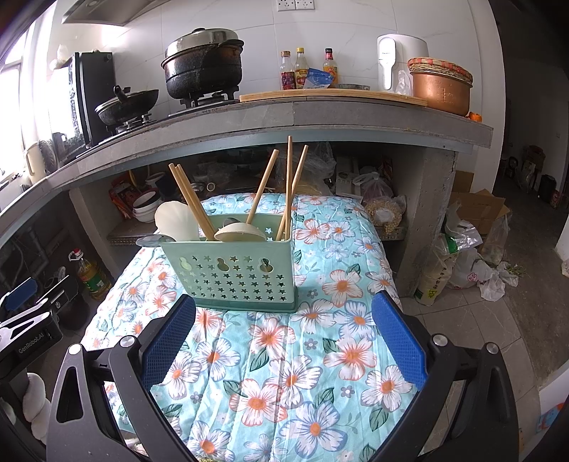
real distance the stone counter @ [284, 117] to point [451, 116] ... 44 centimetres
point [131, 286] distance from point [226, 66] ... 66 centimetres
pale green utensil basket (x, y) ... [231, 269]
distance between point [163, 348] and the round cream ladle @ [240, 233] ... 17 centimetres
